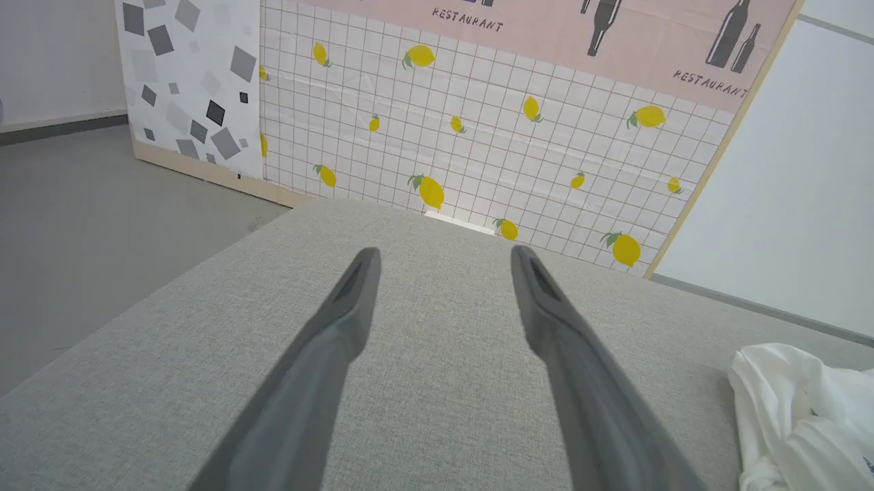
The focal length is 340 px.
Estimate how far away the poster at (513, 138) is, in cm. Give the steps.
Real size ≈ 125.6 cm
Opposite edges: (266, 138), (724, 138)
Size in the image = 724 - 266 = 458 px
Depth = focal length · real size / size in the image = 340 · 125.6 / 458 = 93.2 cm
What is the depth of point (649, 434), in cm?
6.4
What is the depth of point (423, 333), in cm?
30.1
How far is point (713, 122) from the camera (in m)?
0.777
